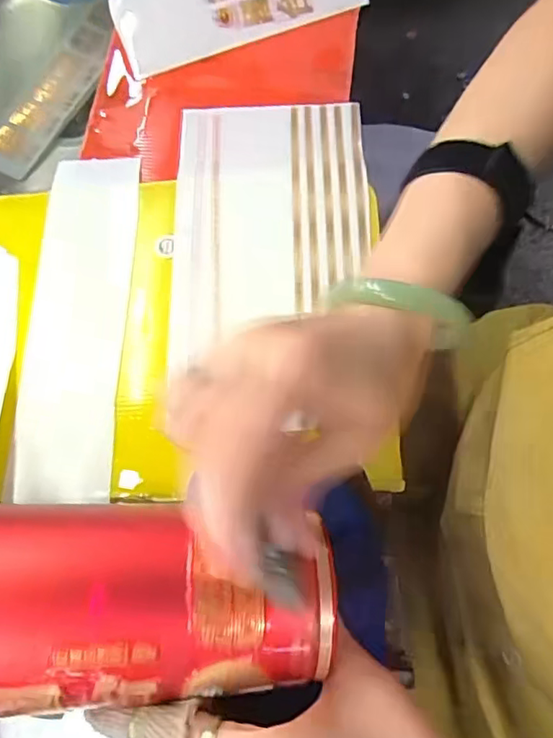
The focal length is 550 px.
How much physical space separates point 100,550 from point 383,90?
1435 millimetres

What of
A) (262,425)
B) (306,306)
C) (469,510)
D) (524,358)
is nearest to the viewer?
(262,425)

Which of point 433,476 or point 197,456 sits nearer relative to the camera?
point 197,456

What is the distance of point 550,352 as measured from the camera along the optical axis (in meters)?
0.225

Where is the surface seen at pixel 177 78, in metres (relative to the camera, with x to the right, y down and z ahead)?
(-0.085, -0.248, 0.464)

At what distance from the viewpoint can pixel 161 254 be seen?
1.335 feet

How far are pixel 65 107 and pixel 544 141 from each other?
20.70 inches

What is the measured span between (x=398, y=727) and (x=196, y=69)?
1.592 ft

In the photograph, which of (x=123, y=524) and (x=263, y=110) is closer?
(x=123, y=524)

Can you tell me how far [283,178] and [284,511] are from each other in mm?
393

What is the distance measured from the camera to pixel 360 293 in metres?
0.262

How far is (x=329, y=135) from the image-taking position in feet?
1.450

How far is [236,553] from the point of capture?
0.625ft

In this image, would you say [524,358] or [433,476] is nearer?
[524,358]

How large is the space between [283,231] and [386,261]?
11.85 inches

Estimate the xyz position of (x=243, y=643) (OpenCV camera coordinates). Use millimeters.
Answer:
(-13, 110, 218)

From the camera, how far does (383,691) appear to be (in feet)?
0.743

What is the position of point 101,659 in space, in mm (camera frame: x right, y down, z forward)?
(-67, 111, 207)

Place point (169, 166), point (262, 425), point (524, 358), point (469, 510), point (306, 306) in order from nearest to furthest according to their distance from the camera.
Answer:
point (262, 425) < point (524, 358) < point (469, 510) < point (306, 306) < point (169, 166)

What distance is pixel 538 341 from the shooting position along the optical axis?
0.236 metres

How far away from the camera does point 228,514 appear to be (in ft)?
0.638

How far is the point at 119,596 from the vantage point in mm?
220

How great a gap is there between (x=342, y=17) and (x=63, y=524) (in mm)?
472
